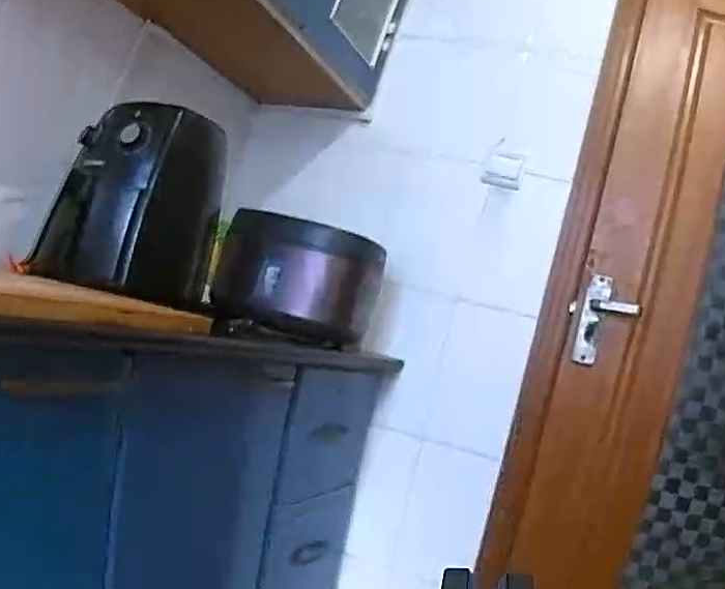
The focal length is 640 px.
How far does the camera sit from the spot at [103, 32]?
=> 105.2 cm.
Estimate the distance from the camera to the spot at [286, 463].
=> 99.2 cm.
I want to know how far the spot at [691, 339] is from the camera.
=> 112.8 cm.
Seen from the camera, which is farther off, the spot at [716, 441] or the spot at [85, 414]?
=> The spot at [716, 441].
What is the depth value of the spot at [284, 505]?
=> 101.2 cm.
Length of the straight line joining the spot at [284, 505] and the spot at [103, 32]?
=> 91.1 cm.
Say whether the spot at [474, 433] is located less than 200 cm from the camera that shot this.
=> Yes.
